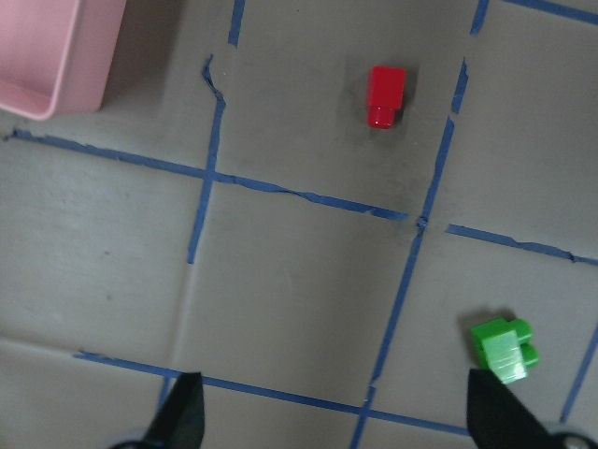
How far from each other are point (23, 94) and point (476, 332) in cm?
53.2

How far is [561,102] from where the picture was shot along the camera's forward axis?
1.484 ft

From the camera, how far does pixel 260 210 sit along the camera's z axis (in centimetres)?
47.3

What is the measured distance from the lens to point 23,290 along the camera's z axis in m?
0.489

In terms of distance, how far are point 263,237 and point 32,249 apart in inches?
10.07

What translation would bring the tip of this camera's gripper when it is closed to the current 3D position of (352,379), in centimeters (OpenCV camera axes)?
(5.0, 12.6, 35.5)

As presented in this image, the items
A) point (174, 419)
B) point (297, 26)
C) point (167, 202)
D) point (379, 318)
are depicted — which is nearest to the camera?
point (174, 419)

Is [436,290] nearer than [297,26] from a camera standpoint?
No

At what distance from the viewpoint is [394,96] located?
41.9 cm

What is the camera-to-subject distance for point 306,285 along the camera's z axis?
19.31 inches

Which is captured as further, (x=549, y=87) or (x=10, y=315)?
(x=10, y=315)

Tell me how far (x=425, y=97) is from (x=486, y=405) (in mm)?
376

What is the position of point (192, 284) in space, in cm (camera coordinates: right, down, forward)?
(-12.3, 6.8, 48.9)

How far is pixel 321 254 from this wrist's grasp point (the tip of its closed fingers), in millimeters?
325

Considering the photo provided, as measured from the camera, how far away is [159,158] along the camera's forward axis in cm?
46.0

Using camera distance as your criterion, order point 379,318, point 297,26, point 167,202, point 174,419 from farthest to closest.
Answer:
point 379,318
point 167,202
point 297,26
point 174,419

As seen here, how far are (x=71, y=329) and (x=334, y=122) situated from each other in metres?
0.378

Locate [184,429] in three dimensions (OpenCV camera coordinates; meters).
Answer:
(-0.033, 0.058, 0.123)

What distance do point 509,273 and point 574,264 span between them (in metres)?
0.073

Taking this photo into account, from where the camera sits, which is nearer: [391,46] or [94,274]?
[391,46]

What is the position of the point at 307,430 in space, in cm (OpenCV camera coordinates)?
(0.8, 25.1, 52.8)

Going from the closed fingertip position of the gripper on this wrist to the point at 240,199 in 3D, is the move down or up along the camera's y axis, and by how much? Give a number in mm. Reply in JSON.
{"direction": "up", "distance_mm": 84}

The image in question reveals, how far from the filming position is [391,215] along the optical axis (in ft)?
1.558

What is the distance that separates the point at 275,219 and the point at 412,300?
0.597 feet

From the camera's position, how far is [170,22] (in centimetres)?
43.3

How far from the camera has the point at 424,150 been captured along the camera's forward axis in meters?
0.461

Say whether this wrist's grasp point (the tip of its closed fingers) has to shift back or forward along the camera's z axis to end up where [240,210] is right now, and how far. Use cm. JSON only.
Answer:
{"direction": "forward", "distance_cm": 31.2}
